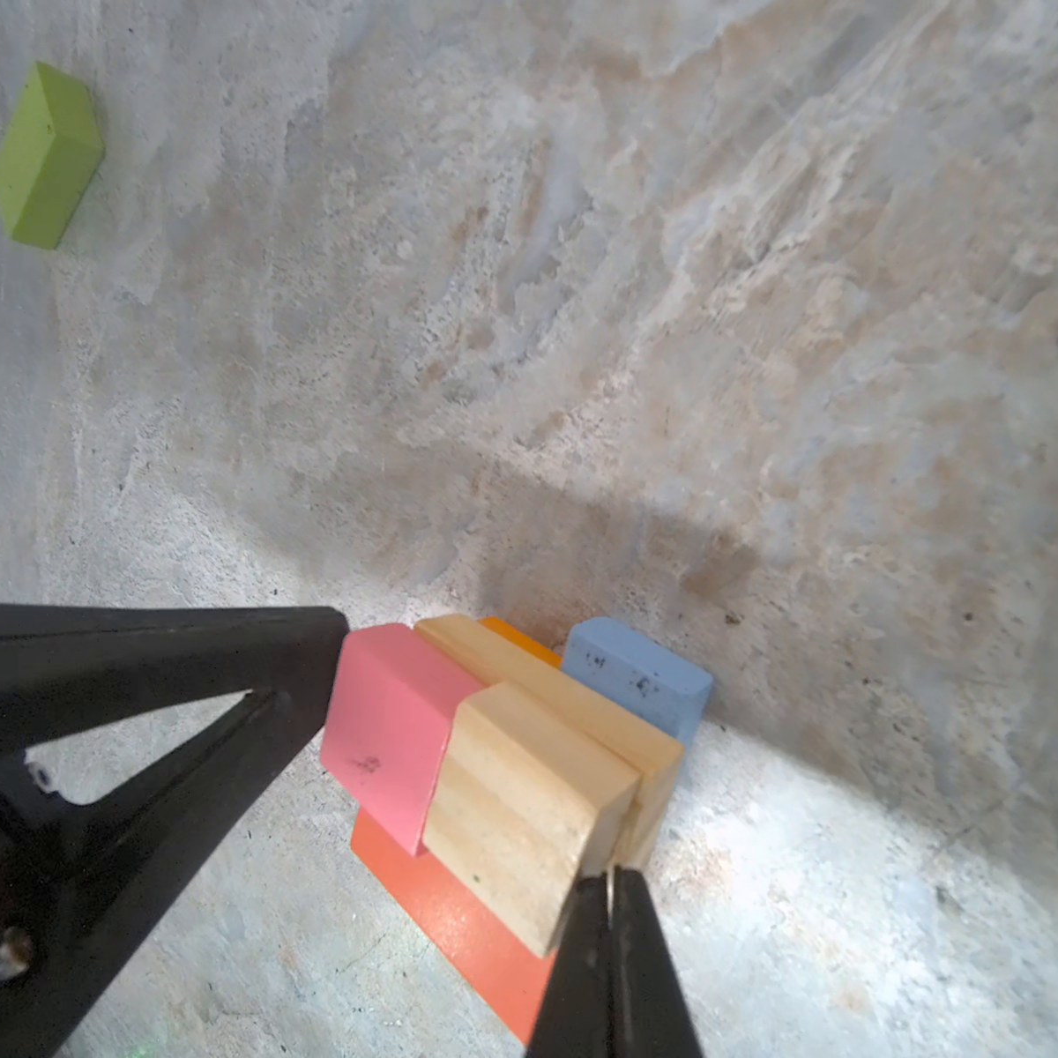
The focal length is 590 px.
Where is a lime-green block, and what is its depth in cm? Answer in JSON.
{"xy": [54, 145], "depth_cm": 22.0}
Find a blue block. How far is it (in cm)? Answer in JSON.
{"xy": [613, 659], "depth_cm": 11.9}
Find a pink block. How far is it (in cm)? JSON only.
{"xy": [401, 689], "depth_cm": 10.7}
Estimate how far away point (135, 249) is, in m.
0.23
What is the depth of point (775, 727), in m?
0.12
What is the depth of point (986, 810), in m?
0.10
